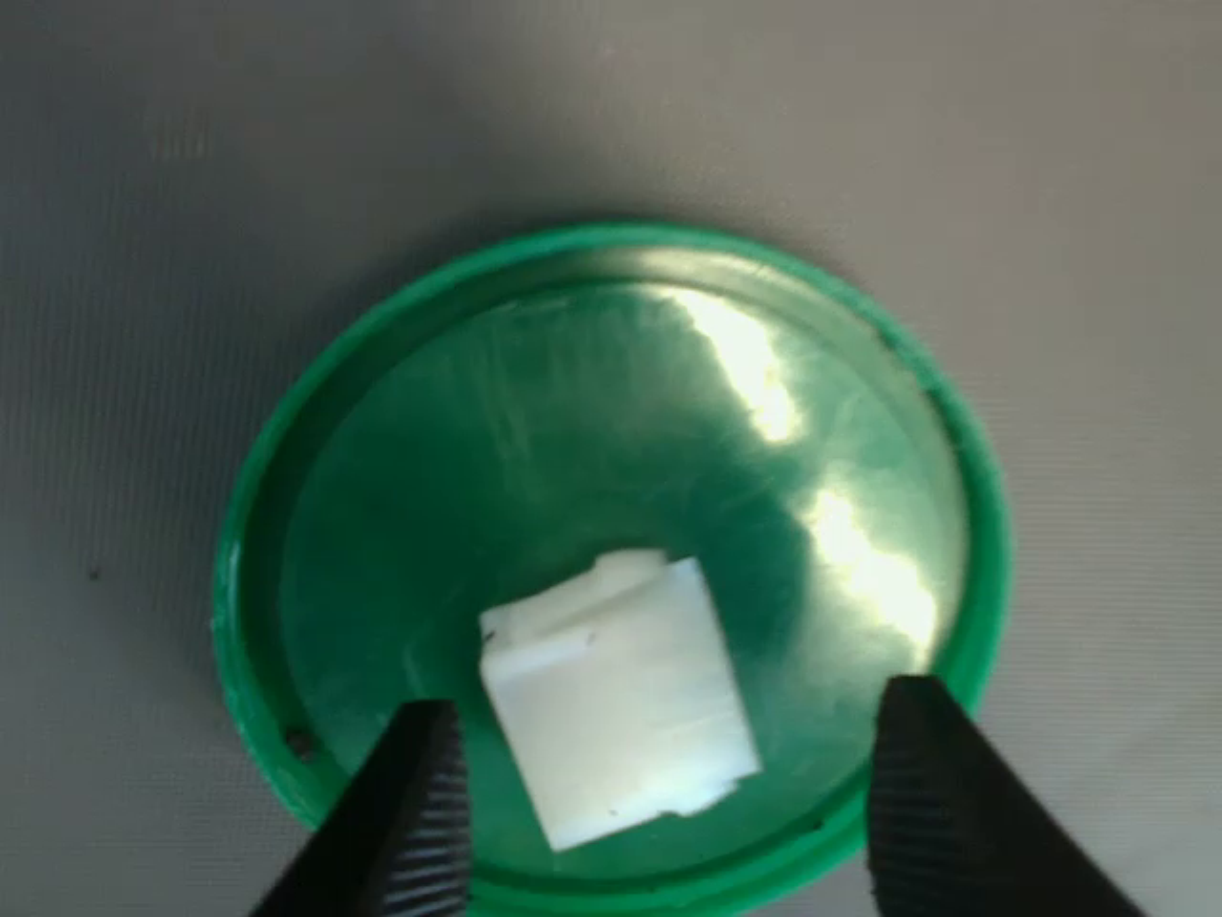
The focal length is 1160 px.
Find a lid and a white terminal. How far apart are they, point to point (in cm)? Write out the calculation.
Lid: at (516, 440), depth ≈ 12.4 cm
White terminal: at (617, 698), depth ≈ 12.6 cm
Gap across the image ≈ 3.0 cm
Depth gap = 12.6 − 12.4 = 0.2 cm
Distance = √(gap across the image² + depth gap²) = √(3.0² + 0.2²) = 3.0 cm
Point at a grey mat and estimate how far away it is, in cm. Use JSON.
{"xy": [1072, 172], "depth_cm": 12.2}
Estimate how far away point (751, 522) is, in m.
0.13
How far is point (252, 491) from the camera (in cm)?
12.1
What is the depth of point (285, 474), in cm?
12.2
